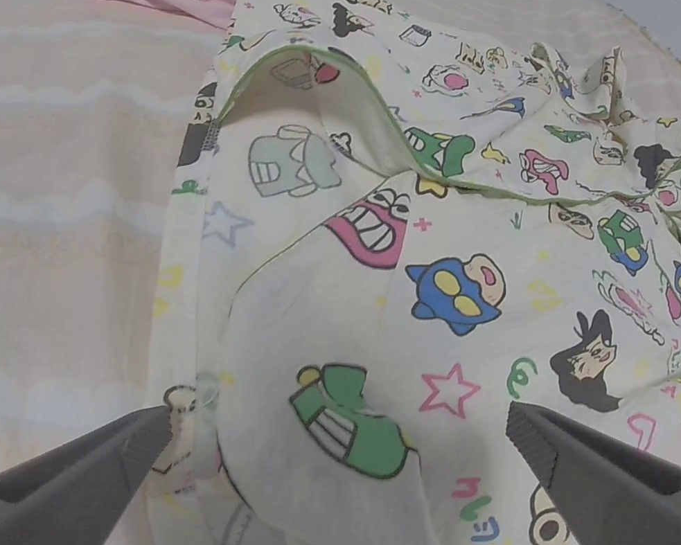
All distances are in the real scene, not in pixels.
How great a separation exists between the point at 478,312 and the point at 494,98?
0.743 ft

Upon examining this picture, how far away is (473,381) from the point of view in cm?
13.9

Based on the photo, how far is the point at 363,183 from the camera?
0.563 ft

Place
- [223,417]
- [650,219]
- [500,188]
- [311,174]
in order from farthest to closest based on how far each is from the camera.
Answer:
[650,219] > [500,188] > [311,174] > [223,417]

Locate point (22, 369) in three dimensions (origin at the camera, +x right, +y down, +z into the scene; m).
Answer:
(-0.104, 0.035, 0.093)

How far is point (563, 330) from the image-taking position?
0.540 ft

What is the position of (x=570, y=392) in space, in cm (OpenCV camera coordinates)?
(10.7, 5.9, 14.8)

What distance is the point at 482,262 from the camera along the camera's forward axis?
0.169 m

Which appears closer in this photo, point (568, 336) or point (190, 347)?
point (190, 347)

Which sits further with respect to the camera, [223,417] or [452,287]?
[452,287]

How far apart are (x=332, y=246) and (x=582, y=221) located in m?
0.187

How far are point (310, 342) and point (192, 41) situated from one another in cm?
20.9

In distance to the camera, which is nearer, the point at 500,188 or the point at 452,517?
the point at 452,517

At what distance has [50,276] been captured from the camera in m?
0.110

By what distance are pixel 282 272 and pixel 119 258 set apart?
0.207 ft

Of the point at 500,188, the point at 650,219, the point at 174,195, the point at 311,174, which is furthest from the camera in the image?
the point at 650,219

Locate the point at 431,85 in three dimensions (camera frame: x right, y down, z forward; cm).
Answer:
(7.2, -14.5, 25.3)

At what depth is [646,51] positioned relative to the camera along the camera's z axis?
0.456 meters

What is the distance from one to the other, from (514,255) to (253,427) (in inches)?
5.92

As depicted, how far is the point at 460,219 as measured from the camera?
0.582ft

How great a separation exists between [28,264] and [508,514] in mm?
204

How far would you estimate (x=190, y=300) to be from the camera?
0.403 ft

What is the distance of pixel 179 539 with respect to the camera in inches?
3.45
